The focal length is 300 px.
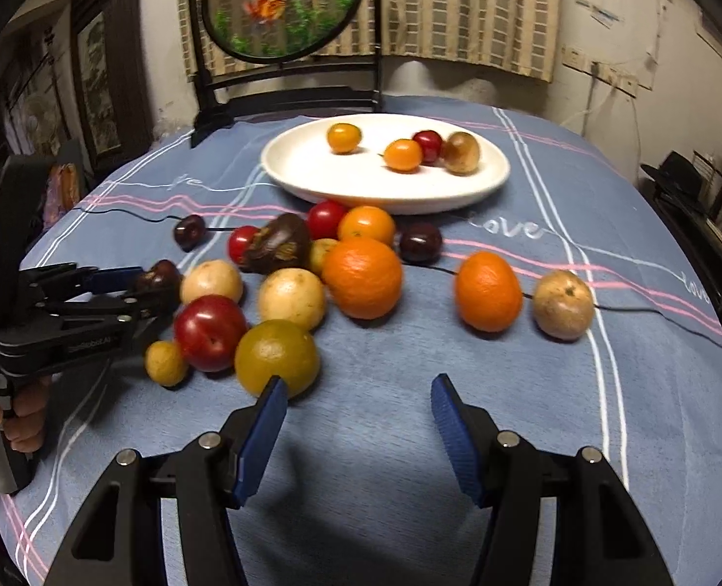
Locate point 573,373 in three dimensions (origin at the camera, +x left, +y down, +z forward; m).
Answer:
(-0.121, 0.045, 0.136)

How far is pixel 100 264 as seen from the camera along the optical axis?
0.217 m

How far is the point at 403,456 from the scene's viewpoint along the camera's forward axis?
0.116m

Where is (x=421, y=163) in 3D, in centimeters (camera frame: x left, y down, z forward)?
(-6.6, -14.2, 30.6)

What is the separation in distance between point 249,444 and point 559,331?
0.538 ft

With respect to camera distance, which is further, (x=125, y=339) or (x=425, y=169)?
(x=425, y=169)

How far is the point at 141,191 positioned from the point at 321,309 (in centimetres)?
36.6

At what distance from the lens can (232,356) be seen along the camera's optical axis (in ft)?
0.456

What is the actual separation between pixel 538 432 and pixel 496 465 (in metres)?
0.075

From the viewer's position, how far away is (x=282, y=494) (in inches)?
4.06

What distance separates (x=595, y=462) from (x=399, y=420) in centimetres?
8.9

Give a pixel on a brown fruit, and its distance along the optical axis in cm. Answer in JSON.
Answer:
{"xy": [563, 306], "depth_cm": 14.3}

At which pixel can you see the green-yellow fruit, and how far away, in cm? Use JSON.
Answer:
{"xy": [278, 356], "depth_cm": 12.2}

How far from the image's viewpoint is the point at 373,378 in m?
0.146

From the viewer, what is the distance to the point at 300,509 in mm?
99

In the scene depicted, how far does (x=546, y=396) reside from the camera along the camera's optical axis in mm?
130

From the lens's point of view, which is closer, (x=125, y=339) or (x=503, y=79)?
(x=125, y=339)

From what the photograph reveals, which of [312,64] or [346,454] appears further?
[312,64]

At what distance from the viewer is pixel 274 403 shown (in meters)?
0.100
